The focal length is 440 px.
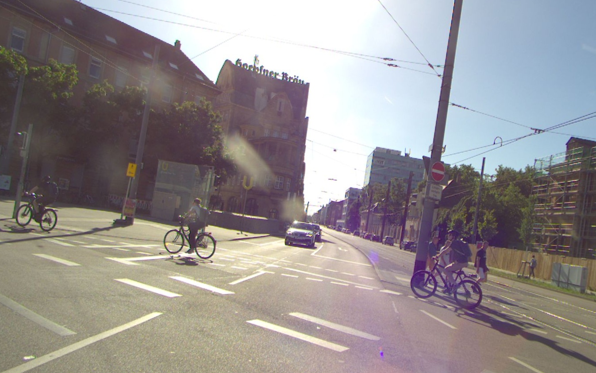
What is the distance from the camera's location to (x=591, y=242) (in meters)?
37.7

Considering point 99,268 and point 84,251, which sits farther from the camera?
point 84,251

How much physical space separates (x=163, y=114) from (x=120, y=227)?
24.3 m

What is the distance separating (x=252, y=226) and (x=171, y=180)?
759cm

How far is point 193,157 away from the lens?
45256 millimetres

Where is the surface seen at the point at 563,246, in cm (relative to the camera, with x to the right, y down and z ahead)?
(2816, 607, 4346)

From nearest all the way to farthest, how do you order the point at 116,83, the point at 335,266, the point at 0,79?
the point at 335,266
the point at 0,79
the point at 116,83

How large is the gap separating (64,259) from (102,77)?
4310 centimetres

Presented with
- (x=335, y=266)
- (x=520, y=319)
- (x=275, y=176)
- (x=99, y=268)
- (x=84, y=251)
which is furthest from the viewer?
(x=275, y=176)

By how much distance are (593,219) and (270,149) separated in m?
45.8

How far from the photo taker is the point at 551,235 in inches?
1615

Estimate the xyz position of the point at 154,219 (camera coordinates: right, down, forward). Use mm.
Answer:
(-9941, 2291, 31839)

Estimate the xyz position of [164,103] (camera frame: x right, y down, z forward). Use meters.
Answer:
(-15.16, -9.04, 53.07)

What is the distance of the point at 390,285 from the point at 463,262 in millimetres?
2927

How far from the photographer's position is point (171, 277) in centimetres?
912

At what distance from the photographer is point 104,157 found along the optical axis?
48652mm

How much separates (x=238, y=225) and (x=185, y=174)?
667 cm

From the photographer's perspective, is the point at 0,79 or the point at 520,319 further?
the point at 0,79

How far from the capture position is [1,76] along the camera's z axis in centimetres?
3805

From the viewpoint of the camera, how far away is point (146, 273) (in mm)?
9131

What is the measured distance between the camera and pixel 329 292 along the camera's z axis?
992cm

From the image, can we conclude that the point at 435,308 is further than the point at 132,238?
No

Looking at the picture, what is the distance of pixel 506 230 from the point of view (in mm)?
53575
